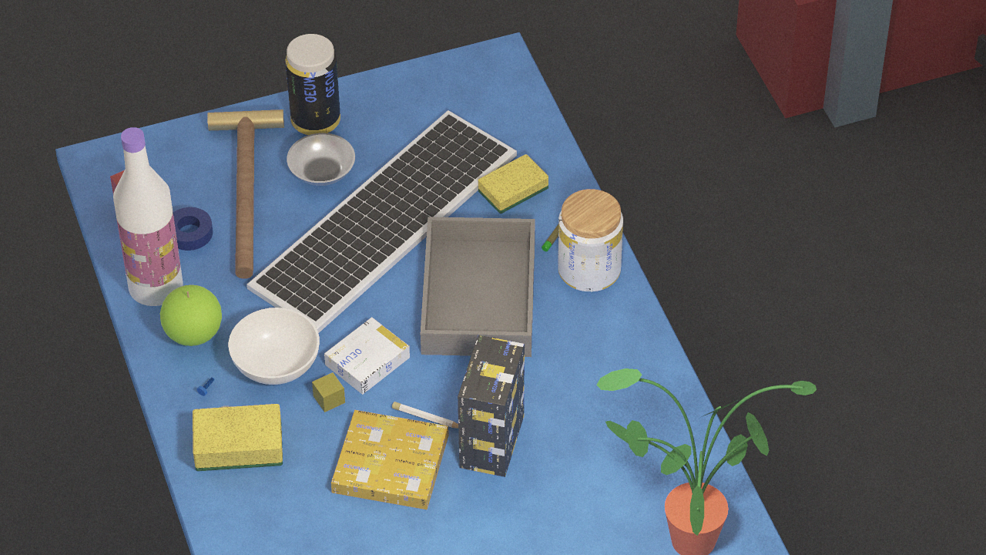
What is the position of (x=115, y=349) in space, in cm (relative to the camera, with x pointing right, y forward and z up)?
(-66.1, 468.2, -12.6)

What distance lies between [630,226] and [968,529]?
860mm

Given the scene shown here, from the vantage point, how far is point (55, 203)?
16.104ft

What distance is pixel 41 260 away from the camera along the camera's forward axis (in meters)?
4.817

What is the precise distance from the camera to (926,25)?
4.974 m

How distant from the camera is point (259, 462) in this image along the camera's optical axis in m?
3.516

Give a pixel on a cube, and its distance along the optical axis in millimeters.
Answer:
(328, 391), 3567 millimeters

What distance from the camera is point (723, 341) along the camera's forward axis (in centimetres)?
468.5

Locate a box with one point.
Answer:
(390, 459)

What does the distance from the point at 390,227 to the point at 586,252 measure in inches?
11.88

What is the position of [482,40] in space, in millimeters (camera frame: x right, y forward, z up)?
(-20, 5179, 458)

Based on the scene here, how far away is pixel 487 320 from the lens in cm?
368.4

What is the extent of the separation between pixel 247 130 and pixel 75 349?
93.8 cm

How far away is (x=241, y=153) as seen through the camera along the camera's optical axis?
3.862 meters

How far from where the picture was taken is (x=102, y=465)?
14.823 feet

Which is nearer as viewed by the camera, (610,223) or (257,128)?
(610,223)

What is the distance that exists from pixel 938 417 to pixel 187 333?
1.526 meters

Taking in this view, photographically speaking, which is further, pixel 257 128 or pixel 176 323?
pixel 257 128

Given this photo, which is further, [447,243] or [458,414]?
[447,243]
